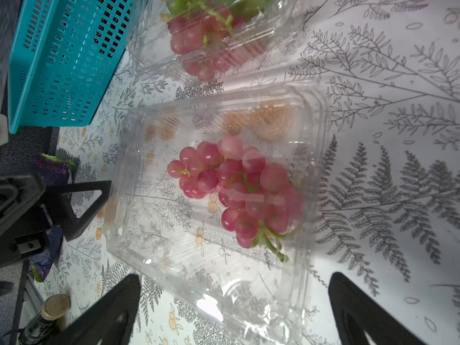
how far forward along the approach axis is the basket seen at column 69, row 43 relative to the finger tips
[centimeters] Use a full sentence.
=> Along the tool axis, the basket seen at column 69, row 43 sits beyond the tool tip by 28.1 cm.
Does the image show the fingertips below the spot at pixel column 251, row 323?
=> No.
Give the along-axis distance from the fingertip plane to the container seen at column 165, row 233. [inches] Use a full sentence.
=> The forward offset of the container seen at column 165, row 233 from the gripper's fingertips along the approach axis is 4.8 in.
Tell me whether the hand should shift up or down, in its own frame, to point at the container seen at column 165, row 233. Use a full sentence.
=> In gripper coordinates, the vertical direction toward the container seen at column 165, row 233 is down.
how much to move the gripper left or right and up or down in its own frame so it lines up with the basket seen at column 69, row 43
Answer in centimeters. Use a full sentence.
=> The in-plane displacement from the gripper axis to the basket seen at column 69, row 43 amounts to 25.1 cm left and 12.2 cm up.
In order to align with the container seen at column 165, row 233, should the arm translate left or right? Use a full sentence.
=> Relative to the gripper, the container seen at column 165, row 233 is on the left.
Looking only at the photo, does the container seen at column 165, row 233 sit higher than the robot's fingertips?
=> Yes.
